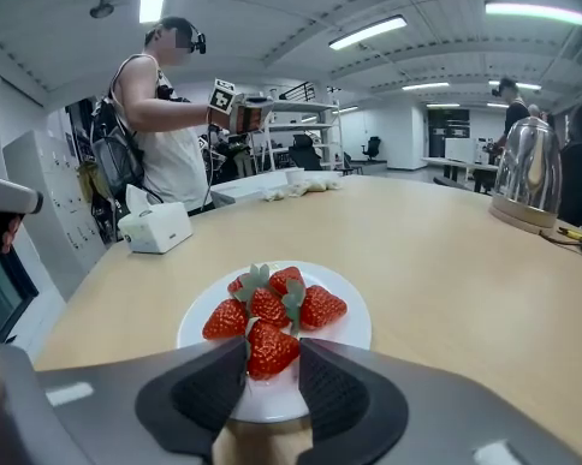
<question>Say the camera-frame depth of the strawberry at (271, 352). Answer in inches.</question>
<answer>3.6in</answer>
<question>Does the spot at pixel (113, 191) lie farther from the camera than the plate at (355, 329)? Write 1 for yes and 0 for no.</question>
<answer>1</answer>
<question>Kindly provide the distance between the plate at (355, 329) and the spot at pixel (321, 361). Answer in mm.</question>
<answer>50mm</answer>
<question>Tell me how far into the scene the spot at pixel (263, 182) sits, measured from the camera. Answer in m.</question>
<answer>0.945m</answer>
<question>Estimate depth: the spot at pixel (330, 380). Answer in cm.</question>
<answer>6.3cm</answer>
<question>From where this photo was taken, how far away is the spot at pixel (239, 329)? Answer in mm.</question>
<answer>107mm</answer>
